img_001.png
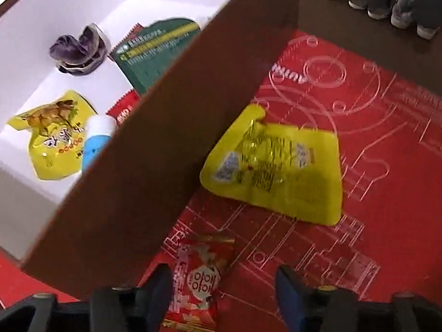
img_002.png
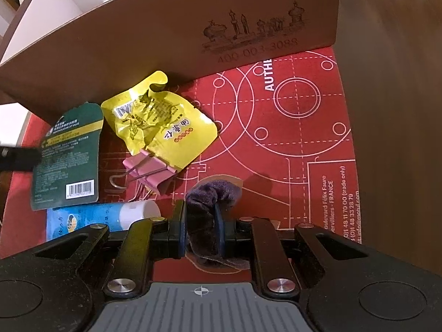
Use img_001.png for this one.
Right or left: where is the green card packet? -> left
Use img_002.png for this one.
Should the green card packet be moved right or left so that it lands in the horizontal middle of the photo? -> right
